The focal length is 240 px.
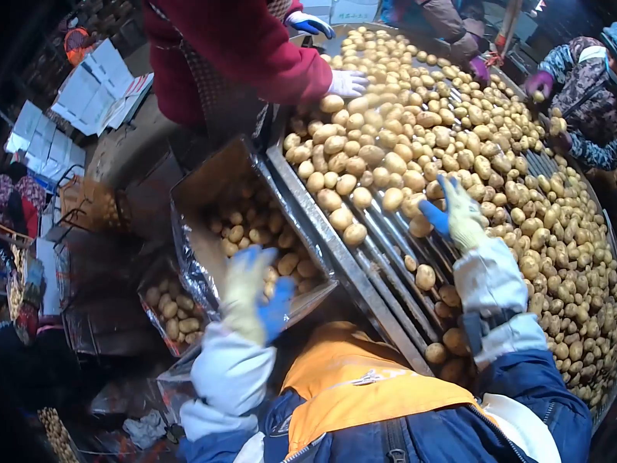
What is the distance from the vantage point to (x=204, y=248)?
0.56 m

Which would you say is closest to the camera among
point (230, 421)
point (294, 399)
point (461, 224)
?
point (230, 421)

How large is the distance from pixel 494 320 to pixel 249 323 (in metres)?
0.37

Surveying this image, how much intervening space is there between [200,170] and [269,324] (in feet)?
1.76

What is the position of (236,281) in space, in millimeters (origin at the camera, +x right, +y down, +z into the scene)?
(-111, 77, 347)

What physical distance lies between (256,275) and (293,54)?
414 millimetres

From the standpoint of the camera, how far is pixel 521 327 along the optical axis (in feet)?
0.69

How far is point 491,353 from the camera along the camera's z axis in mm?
236

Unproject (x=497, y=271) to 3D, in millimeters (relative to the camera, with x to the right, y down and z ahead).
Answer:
(284, 64, 271)

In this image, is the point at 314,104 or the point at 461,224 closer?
the point at 461,224

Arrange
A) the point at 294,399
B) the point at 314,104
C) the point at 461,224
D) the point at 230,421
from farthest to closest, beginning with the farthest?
1. the point at 314,104
2. the point at 461,224
3. the point at 294,399
4. the point at 230,421

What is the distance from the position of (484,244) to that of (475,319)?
0.12 meters

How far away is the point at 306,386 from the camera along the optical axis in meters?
0.33

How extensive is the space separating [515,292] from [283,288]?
367mm

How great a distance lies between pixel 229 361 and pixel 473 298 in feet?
1.23

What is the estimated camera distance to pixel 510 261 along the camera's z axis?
0.893ft

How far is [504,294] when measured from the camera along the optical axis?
0.26 m

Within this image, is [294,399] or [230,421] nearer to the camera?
[230,421]

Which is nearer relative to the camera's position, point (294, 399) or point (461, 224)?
point (294, 399)

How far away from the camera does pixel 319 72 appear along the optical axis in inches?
17.16

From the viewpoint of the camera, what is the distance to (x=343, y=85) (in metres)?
0.52

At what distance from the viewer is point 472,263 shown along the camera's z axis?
0.30 m

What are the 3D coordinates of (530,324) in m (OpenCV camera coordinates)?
(0.316, 0.140, 0.207)
